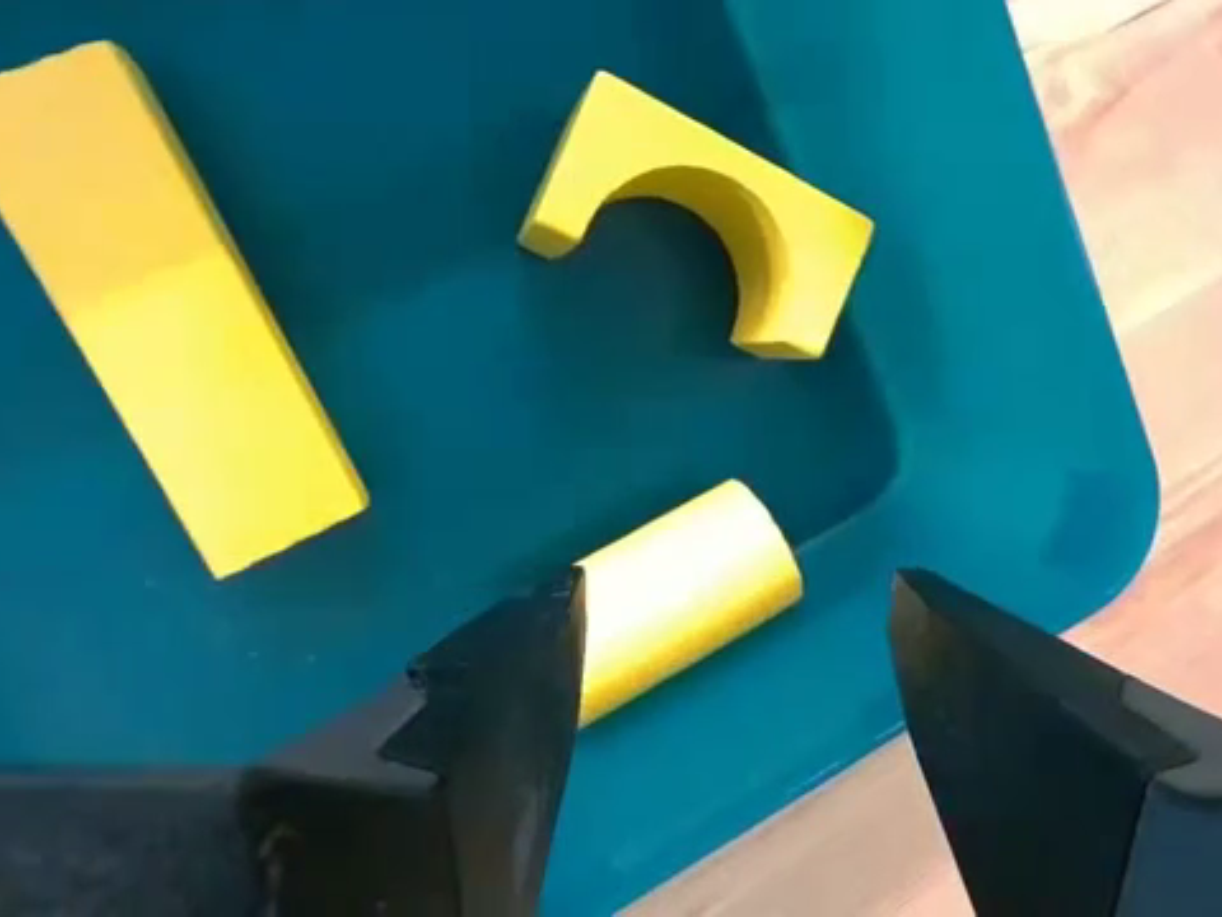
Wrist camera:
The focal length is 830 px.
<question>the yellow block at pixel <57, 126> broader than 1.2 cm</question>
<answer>Yes</answer>
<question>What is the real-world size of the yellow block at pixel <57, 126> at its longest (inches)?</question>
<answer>Maybe 3.5 in.</answer>
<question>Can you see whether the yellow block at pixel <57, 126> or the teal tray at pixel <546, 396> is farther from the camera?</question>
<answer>That would be the teal tray.</answer>
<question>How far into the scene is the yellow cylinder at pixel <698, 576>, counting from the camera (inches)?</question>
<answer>About 6.4 in.</answer>
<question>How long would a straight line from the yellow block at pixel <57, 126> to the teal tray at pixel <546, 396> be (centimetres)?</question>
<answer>About 9.5 cm, straight-line.</answer>
